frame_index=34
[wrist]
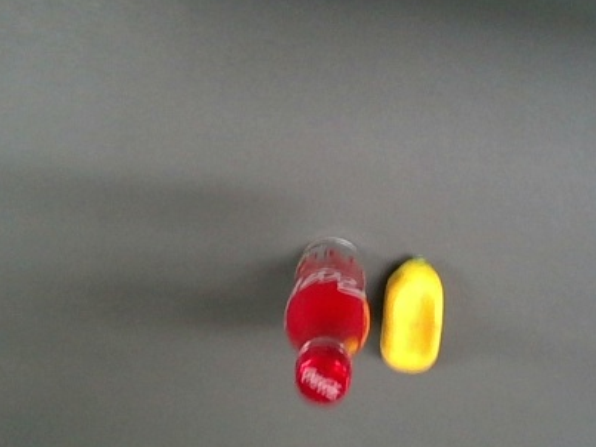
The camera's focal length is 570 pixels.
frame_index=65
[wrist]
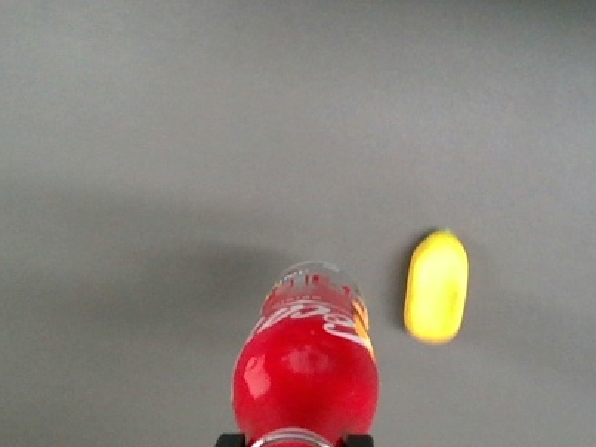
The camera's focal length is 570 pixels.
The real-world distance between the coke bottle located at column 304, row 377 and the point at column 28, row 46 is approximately forty centimetres.
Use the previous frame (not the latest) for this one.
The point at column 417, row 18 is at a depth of forty centimetres.
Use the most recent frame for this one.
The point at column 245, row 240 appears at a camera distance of forty-six centimetres.
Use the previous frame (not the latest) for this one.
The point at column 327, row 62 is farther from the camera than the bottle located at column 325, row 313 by ten centimetres.
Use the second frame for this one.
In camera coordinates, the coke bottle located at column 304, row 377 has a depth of sixteen centimetres.
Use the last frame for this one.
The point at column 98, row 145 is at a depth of forty-six centimetres.
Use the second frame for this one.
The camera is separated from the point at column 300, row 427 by fifteen centimetres.
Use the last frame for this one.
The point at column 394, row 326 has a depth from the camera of forty-seven centimetres.
